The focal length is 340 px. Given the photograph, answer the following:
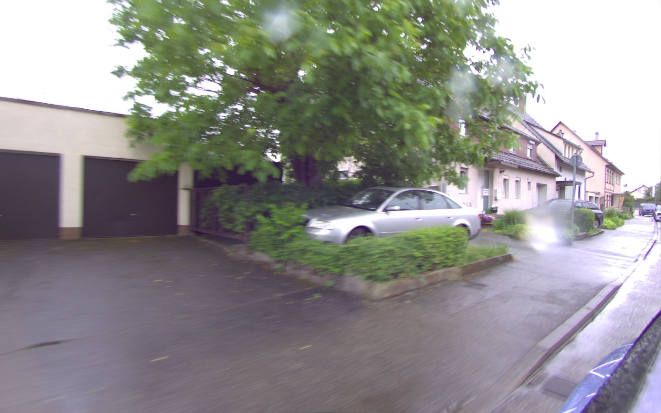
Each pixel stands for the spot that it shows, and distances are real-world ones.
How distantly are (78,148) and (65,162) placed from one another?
0.46 m

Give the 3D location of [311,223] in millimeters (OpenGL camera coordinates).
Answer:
(-282, -393, -6526)

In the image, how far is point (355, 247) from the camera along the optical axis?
5131 mm

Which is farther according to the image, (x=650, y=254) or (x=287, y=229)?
(x=650, y=254)

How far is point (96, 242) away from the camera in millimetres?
8696

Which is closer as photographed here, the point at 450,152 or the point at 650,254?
the point at 450,152

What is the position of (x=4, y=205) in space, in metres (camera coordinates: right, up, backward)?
(-7.83, -0.07, -8.33)

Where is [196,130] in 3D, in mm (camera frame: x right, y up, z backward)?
(-2552, 1359, -6702)

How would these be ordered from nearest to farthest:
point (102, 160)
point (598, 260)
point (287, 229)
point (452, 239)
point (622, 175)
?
1. point (452, 239)
2. point (287, 229)
3. point (598, 260)
4. point (102, 160)
5. point (622, 175)

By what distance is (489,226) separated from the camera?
43.7ft

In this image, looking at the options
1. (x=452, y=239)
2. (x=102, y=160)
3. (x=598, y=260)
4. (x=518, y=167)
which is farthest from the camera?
(x=518, y=167)

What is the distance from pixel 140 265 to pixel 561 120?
4695 centimetres

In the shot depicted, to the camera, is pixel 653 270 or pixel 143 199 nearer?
pixel 653 270

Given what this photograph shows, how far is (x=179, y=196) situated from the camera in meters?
10.6

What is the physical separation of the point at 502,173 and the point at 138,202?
1555cm

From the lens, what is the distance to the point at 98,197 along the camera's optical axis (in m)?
9.47

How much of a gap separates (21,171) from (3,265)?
360 centimetres

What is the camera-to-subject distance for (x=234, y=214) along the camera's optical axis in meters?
7.60

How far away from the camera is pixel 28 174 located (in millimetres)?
8615

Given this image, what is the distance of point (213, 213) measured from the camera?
8.92 m

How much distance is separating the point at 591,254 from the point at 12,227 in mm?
15247

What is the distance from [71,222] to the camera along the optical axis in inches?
352

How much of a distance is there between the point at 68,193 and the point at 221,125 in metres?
5.28
